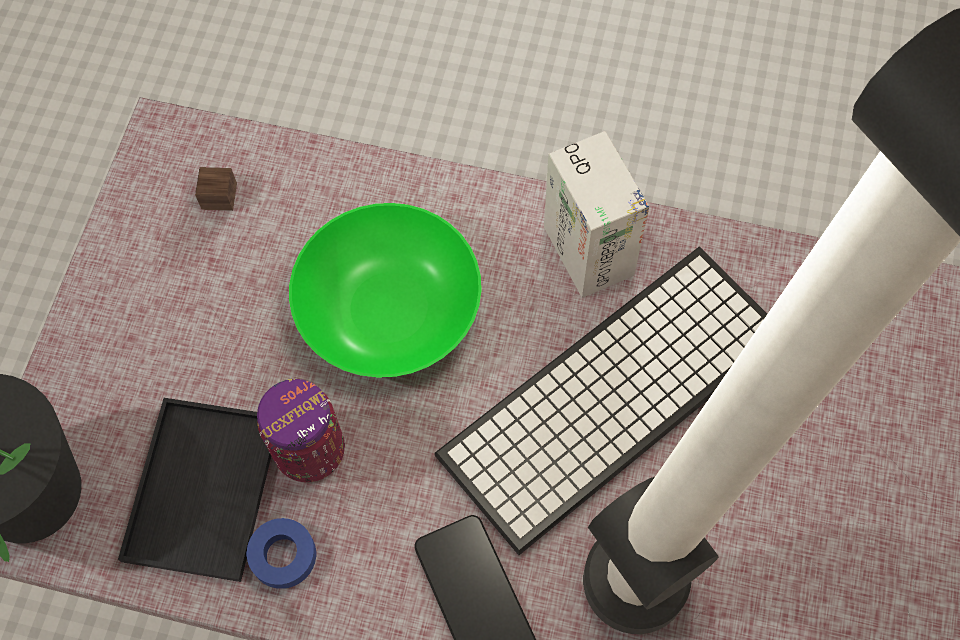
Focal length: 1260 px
- Distance of the box at column 594, row 213 relative to point column 337, row 318? Round it. Reply in plain English.
- 0.3 m
- Distance, point column 32, row 317 to the cube at column 216, row 188? Round it. Reply in plain English.
- Roughly 0.8 m in a straight line.
- Please compute the straight-line distance between point column 634, row 413 and point column 0, row 365. Round it. Reply in plain English.
- About 1.1 m.
- How far is the keyboard at column 603, row 400 from where the picture was taken? Round it. Reply in plain English.
- About 1.3 m from the camera.
- Give me the range from the camera to the cube at column 216, row 188. Round it. Reply in plain English.
- It's 1.3 m away.
